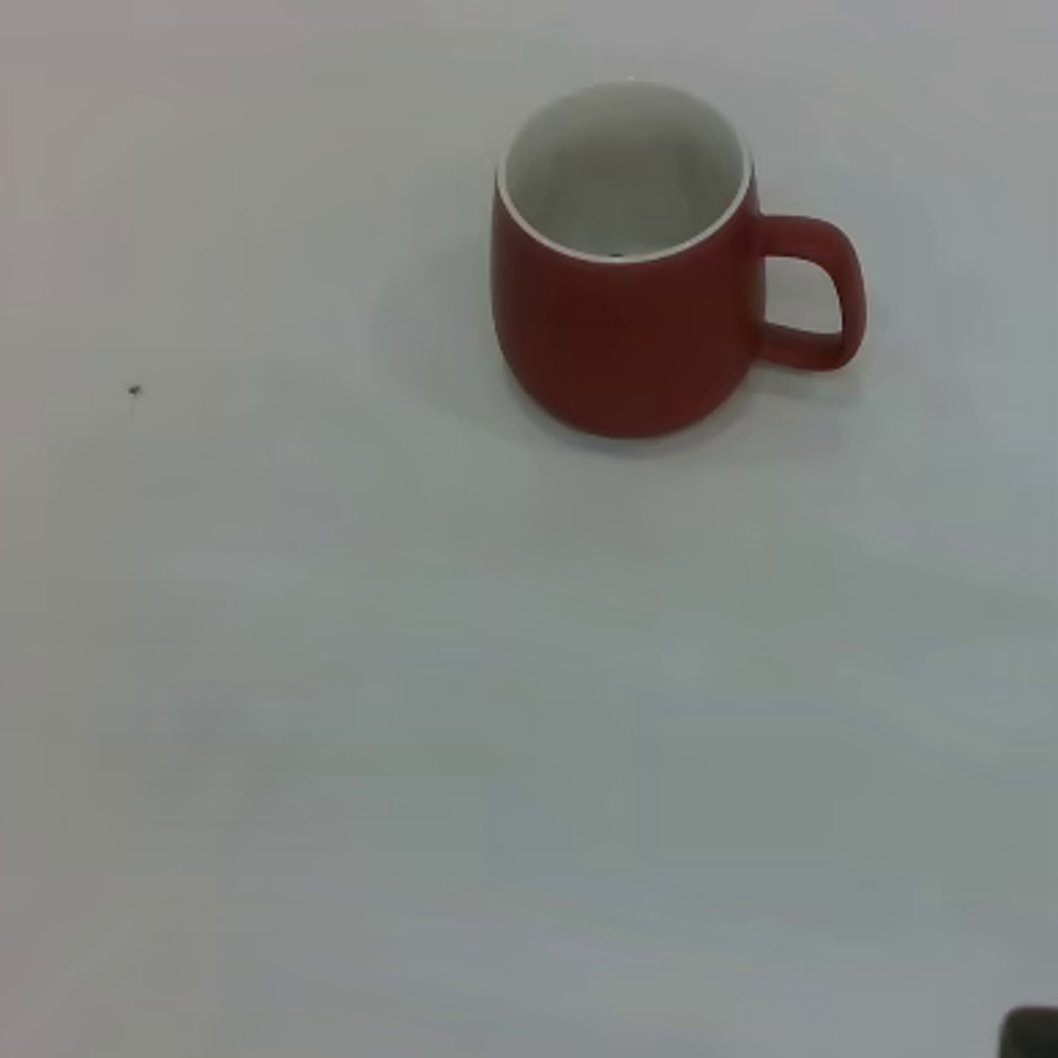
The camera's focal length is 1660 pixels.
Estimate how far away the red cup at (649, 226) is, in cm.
53.7
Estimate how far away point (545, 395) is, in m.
0.568
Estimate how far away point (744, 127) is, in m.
0.647
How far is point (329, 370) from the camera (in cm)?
59.5
